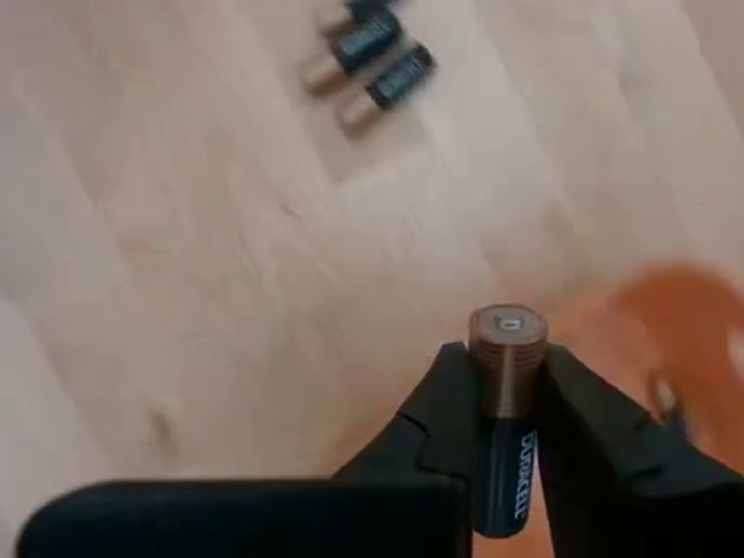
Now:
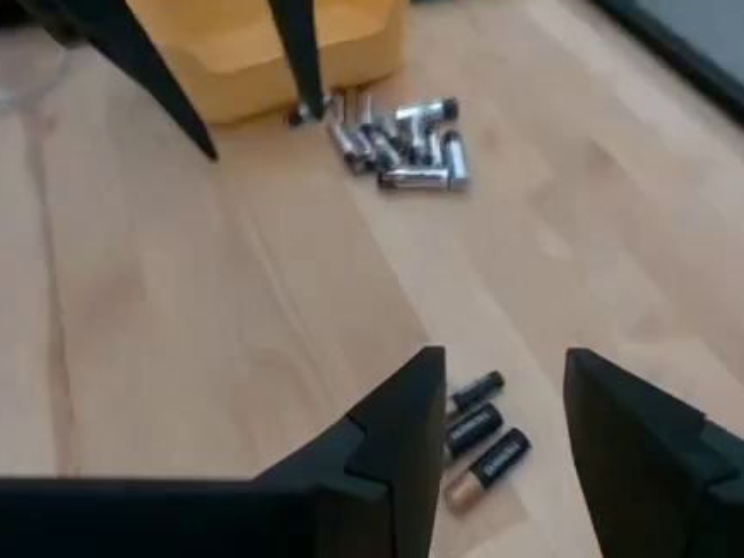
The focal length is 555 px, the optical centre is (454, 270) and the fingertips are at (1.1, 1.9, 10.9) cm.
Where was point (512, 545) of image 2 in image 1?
[408, 168]
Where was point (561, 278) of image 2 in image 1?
out of view
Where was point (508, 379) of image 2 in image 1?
out of view
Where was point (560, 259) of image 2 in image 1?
out of view
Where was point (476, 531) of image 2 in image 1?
[372, 152]
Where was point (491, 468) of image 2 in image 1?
[390, 89]
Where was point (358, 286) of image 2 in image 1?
out of view
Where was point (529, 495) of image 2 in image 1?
[431, 117]
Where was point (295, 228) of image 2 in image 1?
out of view
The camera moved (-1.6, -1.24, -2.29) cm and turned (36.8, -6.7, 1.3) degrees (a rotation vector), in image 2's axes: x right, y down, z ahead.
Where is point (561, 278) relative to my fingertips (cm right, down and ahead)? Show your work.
Match in image 1: out of view, so can't triangulate
Depth ≈ 33.0 cm
Right of the camera = (x - centre x) · depth / focal length = (561 - 454) · 33.0 / 555 = 6.4 cm
Down from the camera = (y - centre y) · depth / focal length = (278 - 270) · 33.0 / 555 = 0.5 cm
Offset = (right, down, depth) - fingertips = (6.4, 0.5, 33.0) - (1.1, 1.9, 10.9) = (5.3, -1.4, 22.1) cm
Between the fingers? no
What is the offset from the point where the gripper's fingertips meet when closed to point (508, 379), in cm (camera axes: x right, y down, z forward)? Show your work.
Match in image 1: out of view, so can't triangulate
Depth ≈ 29.2 cm
Right of the camera = (x - centre x) · depth / focal length = (508 - 454) · 29.2 / 555 = 2.8 cm
Down from the camera = (y - centre y) · depth / focal length = (379 - 270) · 29.2 / 555 = 5.7 cm
Offset = (right, down, depth) - fingertips = (2.8, 5.7, 29.2) - (1.1, 1.9, 10.9) = (1.7, 3.8, 18.3) cm
Between the fingers? no
